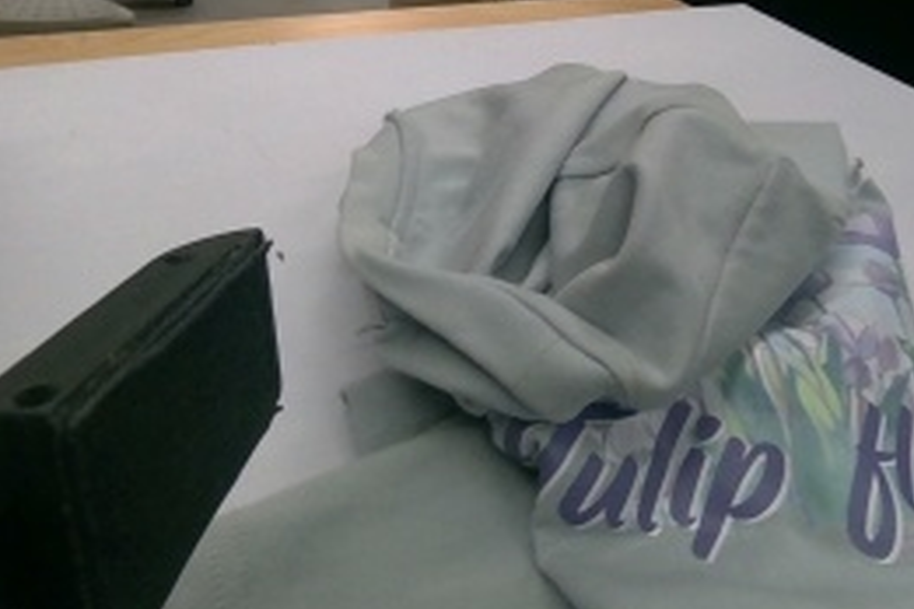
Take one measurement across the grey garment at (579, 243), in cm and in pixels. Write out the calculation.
Real size ≈ 14.2 cm
Endpoints: (341, 243), (828, 243)
Size in the image = 828 - 341 = 487 px
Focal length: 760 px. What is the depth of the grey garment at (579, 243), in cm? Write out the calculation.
Depth = focal length × real size / size in the image = 760 × 14.2 / 487 = 22.2 cm
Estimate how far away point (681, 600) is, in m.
0.174
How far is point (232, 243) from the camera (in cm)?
8.8
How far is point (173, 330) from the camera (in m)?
0.071
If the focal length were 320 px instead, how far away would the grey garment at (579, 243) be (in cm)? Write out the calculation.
Depth = focal length × real size / size in the image = 320 × 14.2 / 487 = 9.3 cm
